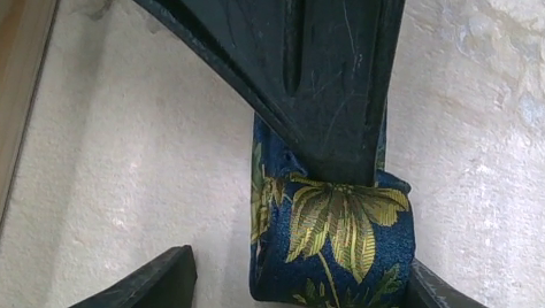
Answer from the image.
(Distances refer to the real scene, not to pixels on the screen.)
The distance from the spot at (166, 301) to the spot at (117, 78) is 8.4 cm.
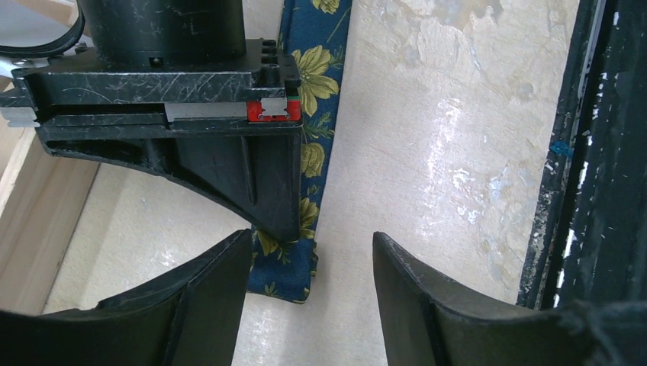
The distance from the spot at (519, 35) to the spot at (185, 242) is 26.0 cm.
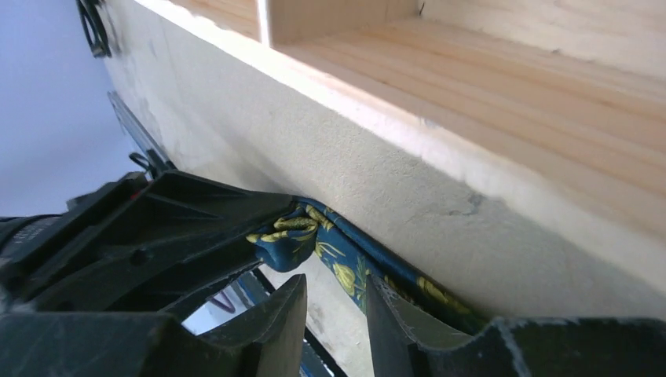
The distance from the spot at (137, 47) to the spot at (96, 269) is 31.0 cm.
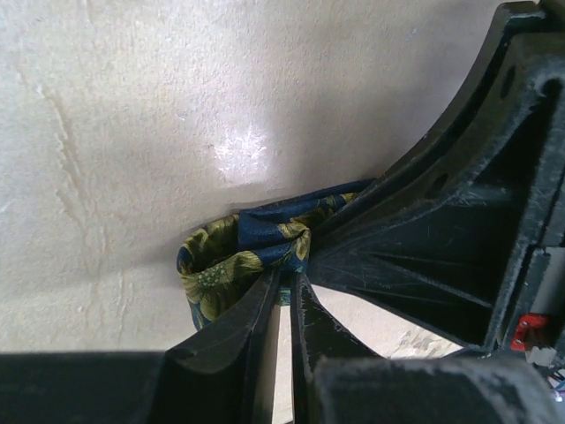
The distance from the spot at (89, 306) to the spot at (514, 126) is 15.5 cm.
